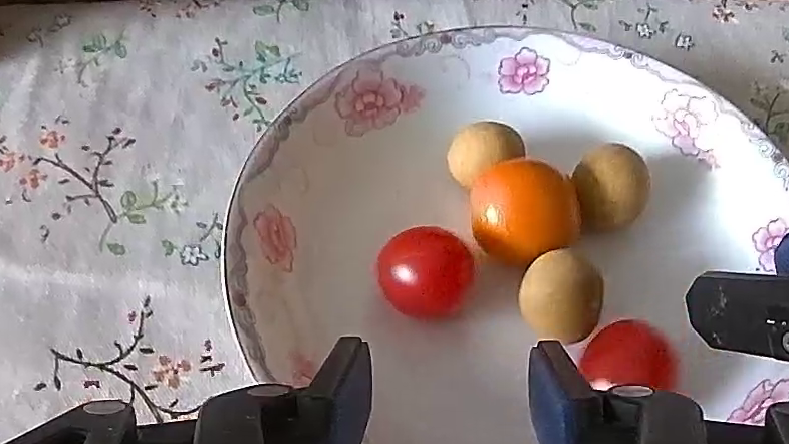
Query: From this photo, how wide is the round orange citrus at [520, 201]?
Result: Roughly 0.034 m.
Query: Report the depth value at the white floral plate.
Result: Roughly 0.250 m.
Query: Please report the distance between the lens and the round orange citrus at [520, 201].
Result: Roughly 0.225 m.
